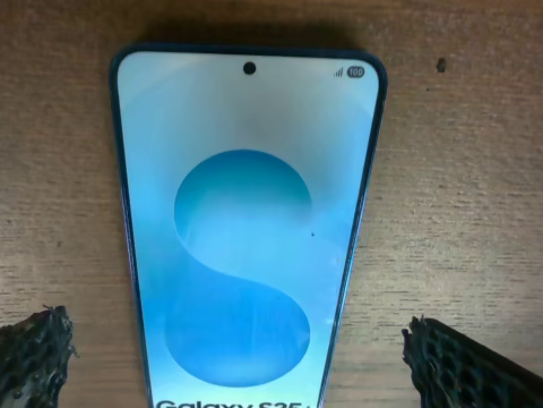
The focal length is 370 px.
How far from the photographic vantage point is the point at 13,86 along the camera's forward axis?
3.97 inches

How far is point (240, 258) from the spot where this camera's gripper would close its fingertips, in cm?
3.2

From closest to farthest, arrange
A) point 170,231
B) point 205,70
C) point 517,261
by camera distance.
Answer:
point 205,70, point 170,231, point 517,261

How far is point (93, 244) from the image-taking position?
12.6 centimetres

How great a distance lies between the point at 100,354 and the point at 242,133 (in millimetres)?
113

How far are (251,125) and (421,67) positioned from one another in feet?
0.175

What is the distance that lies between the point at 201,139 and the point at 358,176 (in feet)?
0.156

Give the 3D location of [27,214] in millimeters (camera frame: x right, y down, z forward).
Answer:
(-83, 4, 118)

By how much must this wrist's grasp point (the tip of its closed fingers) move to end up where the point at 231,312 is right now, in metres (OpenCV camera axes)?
(-0.007, 0.005, 0.038)

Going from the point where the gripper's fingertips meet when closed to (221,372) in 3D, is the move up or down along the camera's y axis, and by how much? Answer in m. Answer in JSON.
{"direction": "down", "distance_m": 0.034}

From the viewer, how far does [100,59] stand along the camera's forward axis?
0.100 m

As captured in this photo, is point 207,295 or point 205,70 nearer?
point 205,70

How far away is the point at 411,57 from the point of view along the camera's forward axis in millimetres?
109

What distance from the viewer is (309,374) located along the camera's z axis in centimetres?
15.1

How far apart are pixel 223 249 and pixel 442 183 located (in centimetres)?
7.7

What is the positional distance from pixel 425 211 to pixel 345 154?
0.143ft

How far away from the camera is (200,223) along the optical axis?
11.5 centimetres

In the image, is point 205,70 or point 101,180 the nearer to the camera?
point 205,70

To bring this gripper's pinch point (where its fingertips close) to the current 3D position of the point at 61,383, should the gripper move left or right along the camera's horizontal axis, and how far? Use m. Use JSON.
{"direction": "left", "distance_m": 0.047}

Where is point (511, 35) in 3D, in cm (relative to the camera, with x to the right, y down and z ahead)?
(6.9, -4.8, 11.0)

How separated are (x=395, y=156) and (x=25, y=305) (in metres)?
0.146

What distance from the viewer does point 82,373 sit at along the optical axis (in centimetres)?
15.2

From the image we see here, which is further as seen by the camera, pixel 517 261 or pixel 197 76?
pixel 517 261

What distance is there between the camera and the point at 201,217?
11.4 cm

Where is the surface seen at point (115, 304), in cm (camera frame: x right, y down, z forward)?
(-6.0, 3.9, 13.7)

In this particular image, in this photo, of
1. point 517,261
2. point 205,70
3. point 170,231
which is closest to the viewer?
point 205,70

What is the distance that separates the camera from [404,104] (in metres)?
0.115
